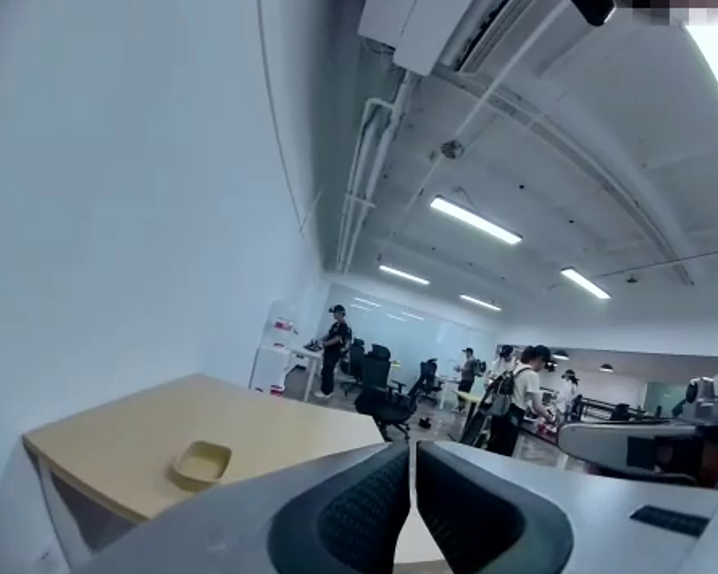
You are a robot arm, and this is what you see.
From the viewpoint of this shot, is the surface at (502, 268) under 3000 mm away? no
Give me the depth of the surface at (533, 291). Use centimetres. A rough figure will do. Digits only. 472
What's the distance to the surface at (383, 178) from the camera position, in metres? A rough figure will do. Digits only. 3.62
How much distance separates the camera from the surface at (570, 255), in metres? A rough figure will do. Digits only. 3.25
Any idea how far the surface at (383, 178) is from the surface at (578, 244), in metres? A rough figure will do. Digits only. 3.24
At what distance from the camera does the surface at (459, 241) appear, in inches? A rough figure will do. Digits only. 177
